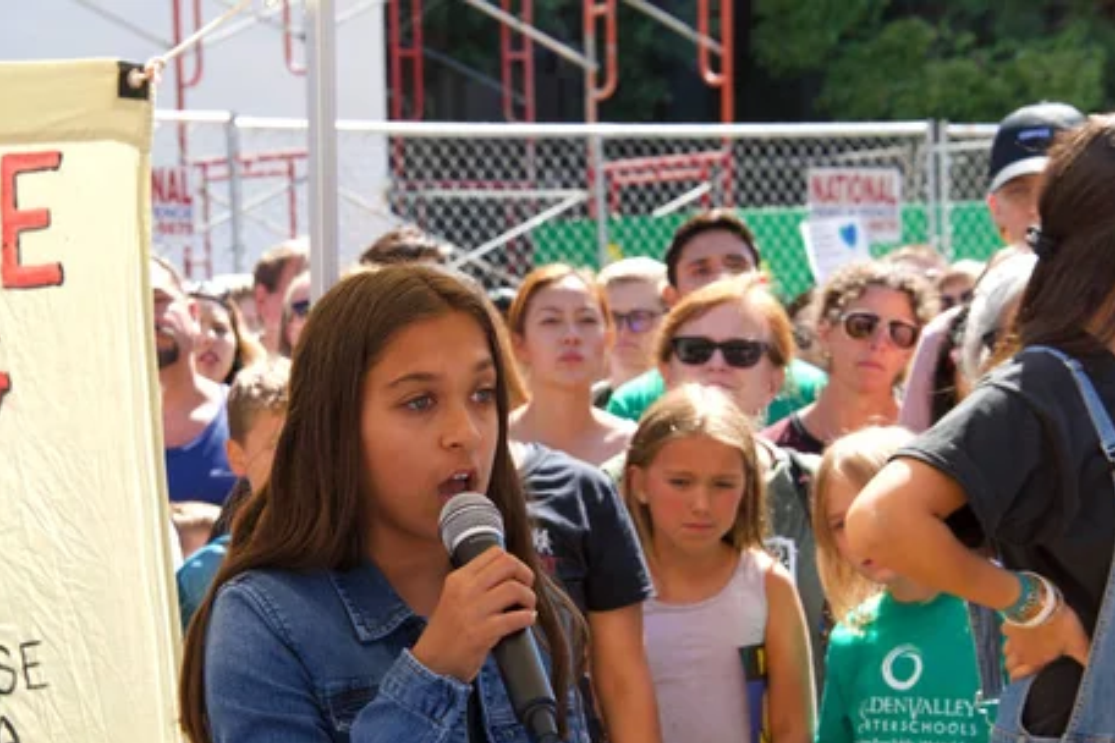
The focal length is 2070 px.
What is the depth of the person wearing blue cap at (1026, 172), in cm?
514.8
